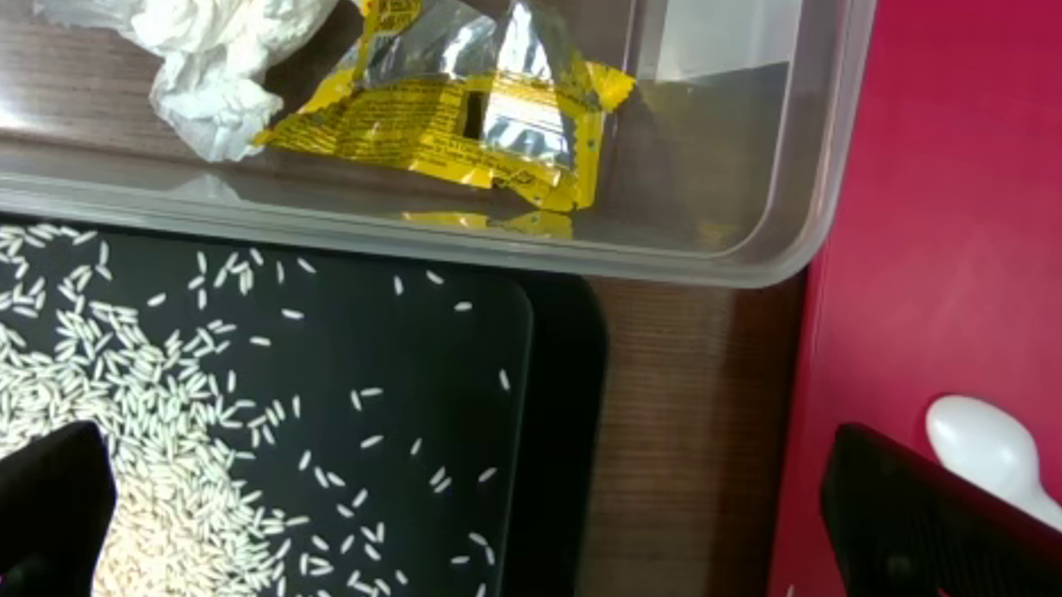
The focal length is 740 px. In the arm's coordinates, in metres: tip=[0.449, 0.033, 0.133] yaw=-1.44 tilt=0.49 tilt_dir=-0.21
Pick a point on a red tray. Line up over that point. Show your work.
Red tray: at (1004, 275)
Going straight down, the gripper lands at: (391, 309)
Offset right in the picture ~ 0.234 m
Offset up in the picture ~ 0.010 m
Picture right, in the arm's axes = (cos(yaw), sin(yaw)) = (cos(-1.44), sin(-1.44)) = (0.130, -0.991)
Picture up, in the arm's axes = (-sin(yaw), cos(yaw)) = (0.991, 0.130)
Move = offset right * picture right + offset up * picture up = 0.234 * (0.130, -0.991) + 0.010 * (0.991, 0.130) = (0.040, -0.231) m
Goal = tip + move = (0.449, 0.033) + (0.040, -0.231) = (0.489, -0.198) m
Distance to move = sqrt(0.040**2 + (-0.231)**2) = 0.234 m
Lined up before the move (within 0.02 m)? 0.234 >= 0.02, so no
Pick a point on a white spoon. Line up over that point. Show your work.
White spoon: at (983, 443)
Going straight down, the gripper lands at: (391, 309)
Offset right in the picture ~ 0.220 m
Offset up in the picture ~ -0.053 m
Picture right, in the arm's axes = (cos(yaw), sin(yaw)) = (cos(-1.44), sin(-1.44)) = (0.130, -0.991)
Picture up, in the arm's axes = (-sin(yaw), cos(yaw)) = (0.991, 0.130)
Move = offset right * picture right + offset up * picture up = 0.220 * (0.130, -0.991) + (-0.053) * (0.991, 0.130) = (-0.024, -0.225) m
Goal = tip + move = (0.449, 0.033) + (-0.024, -0.225) = (0.425, -0.192) m
Distance to move = sqrt((-0.024)**2 + (-0.225)**2) = 0.226 m
Lined up before the move (within 0.02 m)? 0.226 >= 0.02, so no
